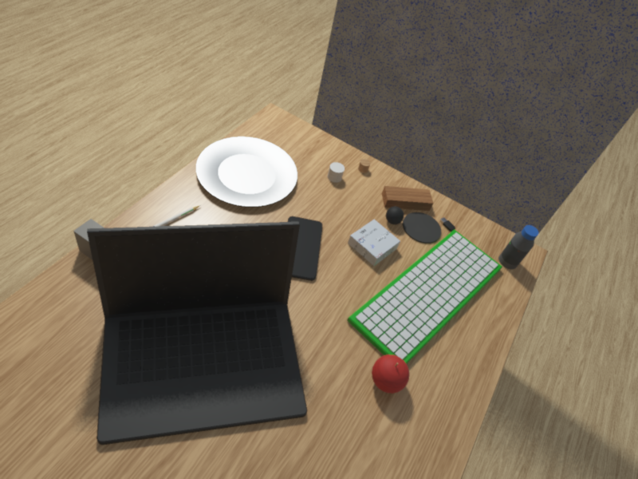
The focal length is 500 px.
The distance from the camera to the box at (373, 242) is 103.4 centimeters.
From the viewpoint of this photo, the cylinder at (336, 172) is 114.5 centimeters away.
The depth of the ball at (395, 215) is 108.5 centimeters.
